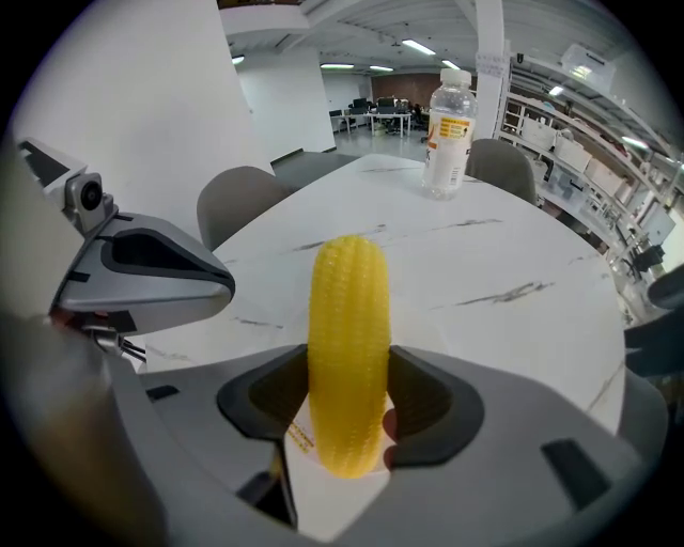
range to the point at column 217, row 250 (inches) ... 10.0
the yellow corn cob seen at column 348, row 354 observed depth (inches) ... 3.1
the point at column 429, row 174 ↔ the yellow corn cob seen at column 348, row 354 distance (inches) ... 10.6
